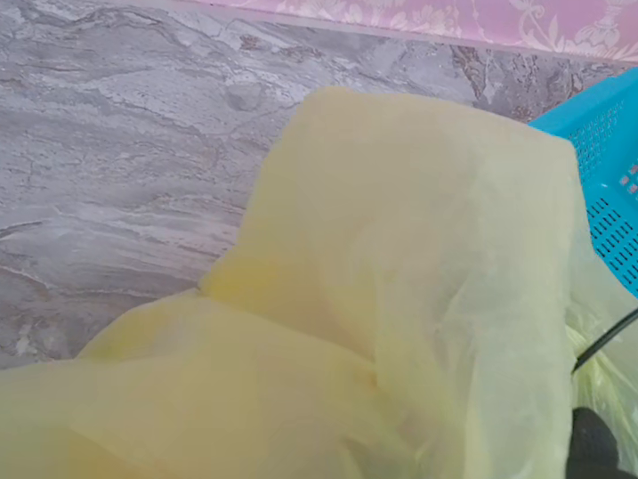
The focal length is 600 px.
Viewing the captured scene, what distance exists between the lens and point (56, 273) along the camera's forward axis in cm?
39.3

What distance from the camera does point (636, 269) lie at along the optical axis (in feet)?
1.565

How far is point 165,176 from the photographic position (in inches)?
17.51

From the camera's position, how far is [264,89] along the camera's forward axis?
0.510 metres

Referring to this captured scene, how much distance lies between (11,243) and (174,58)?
0.609 feet

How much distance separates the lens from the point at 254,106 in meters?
0.498

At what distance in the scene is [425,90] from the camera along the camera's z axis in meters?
0.553

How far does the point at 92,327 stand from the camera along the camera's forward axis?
37.8 centimetres

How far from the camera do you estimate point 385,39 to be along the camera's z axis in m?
0.578

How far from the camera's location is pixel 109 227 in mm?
416

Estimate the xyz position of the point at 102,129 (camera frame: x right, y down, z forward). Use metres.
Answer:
(-0.141, -0.072, 0.457)

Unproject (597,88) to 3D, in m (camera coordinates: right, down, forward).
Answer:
(0.218, -0.111, 0.432)

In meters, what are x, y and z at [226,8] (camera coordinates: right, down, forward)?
(-0.076, -0.192, 0.558)
